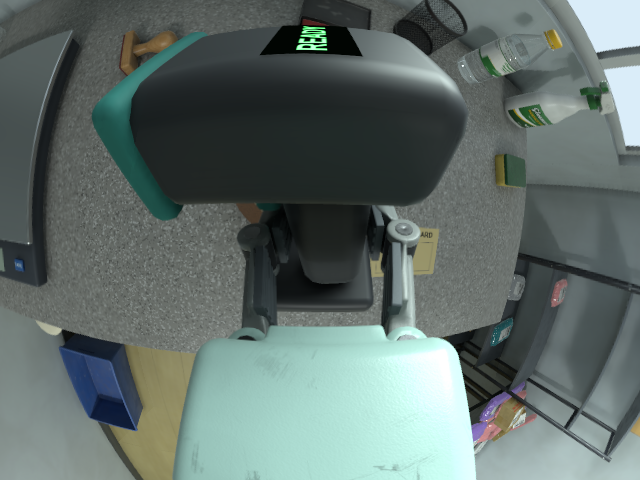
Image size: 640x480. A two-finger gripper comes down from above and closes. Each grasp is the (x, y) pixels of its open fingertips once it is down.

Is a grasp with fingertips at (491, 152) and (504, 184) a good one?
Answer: No

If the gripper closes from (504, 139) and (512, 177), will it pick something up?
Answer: No

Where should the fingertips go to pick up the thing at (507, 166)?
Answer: [[506, 152], [508, 191]]

